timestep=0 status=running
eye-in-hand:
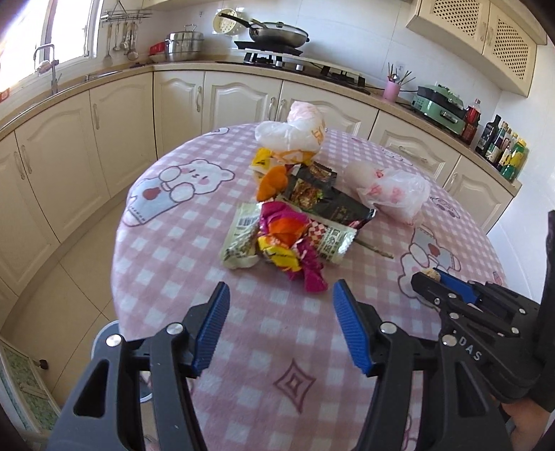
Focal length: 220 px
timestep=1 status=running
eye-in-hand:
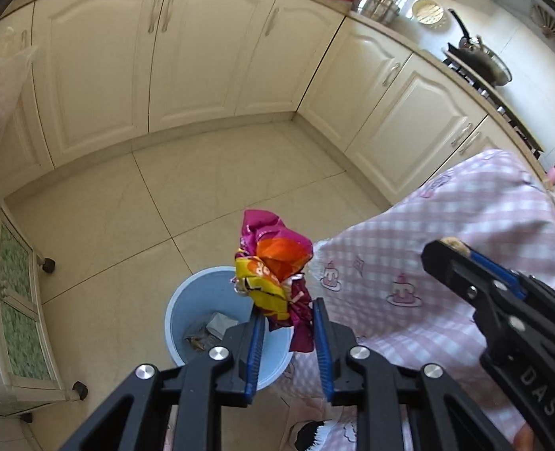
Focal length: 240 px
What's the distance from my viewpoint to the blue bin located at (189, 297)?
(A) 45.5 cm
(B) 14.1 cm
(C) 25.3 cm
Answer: A
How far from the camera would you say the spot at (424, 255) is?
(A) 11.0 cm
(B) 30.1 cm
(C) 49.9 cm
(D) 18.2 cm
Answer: A
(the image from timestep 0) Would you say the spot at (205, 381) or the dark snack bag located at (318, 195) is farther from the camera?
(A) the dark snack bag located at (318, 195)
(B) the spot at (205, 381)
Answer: A
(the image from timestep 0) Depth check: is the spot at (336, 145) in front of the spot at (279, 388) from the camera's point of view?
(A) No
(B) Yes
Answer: A
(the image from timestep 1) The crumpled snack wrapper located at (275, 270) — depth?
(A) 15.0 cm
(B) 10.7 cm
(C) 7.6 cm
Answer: B
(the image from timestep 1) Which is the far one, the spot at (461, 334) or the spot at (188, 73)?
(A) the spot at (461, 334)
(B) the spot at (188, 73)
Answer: B
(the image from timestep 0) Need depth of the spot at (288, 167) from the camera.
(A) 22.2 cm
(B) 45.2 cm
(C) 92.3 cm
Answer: A
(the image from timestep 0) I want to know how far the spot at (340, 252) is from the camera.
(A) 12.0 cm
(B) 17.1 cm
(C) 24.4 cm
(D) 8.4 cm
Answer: B
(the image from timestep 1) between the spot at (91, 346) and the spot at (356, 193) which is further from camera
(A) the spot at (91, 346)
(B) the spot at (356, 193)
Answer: B
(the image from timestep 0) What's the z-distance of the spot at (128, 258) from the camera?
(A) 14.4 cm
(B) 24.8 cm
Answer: A
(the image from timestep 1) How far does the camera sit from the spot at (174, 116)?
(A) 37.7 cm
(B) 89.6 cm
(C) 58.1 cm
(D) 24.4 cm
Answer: B
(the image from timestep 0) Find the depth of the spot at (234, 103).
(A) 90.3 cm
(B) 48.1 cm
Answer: A
